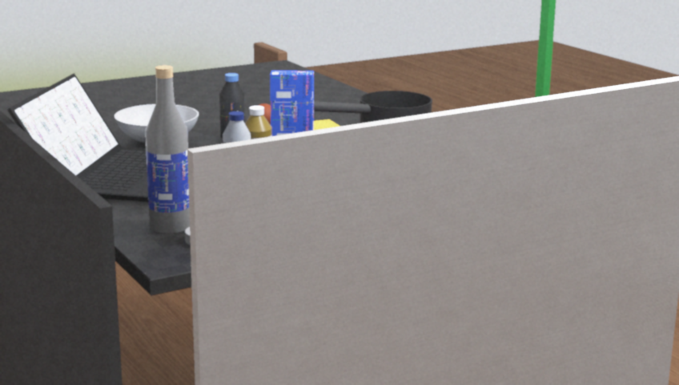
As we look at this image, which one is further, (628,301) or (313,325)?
(628,301)

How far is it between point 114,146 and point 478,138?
995 millimetres

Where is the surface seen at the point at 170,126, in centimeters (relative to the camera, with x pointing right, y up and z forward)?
(-30.3, 11.8, 205.1)

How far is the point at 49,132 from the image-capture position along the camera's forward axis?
7.692 ft

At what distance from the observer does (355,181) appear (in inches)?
70.19

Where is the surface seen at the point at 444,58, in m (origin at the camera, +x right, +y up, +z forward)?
(0.715, 0.905, 7.797)

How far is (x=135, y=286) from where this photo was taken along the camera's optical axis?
410.6 centimetres

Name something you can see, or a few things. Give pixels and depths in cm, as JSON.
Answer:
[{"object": "box", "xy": [291, 102], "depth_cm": 248.6}]

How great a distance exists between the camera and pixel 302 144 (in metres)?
1.72

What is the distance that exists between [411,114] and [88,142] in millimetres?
722

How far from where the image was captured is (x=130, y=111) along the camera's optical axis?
8.947ft

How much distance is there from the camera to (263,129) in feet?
7.87

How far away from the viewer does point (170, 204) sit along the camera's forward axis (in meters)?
2.09

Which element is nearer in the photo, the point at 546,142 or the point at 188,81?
the point at 546,142

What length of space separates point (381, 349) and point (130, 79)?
63.29 inches

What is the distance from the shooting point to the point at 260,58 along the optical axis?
12.210ft

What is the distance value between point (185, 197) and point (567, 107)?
0.70m
